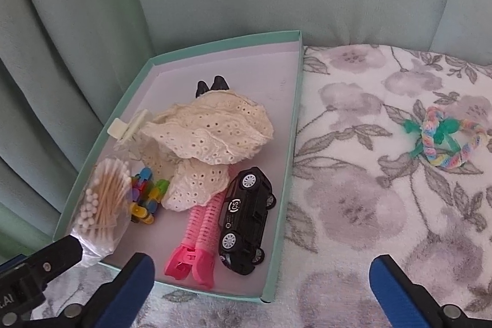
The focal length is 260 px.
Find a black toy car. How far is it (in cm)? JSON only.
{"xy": [248, 201], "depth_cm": 17.4}
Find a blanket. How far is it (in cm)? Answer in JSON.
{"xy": [371, 202], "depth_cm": 18.3}
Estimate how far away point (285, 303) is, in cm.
16.0
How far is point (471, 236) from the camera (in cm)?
14.4
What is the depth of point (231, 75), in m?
0.306
